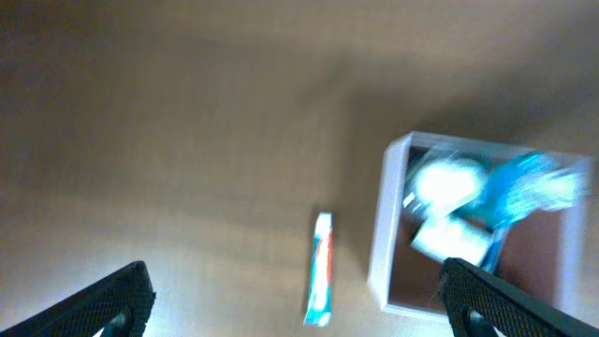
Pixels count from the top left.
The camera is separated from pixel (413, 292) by 0.405 metres.
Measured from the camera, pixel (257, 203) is 0.429 metres away.
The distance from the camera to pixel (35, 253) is 0.447 metres.
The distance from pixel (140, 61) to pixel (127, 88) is 0.045 metres.
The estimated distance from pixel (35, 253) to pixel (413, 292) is 0.549 metres.
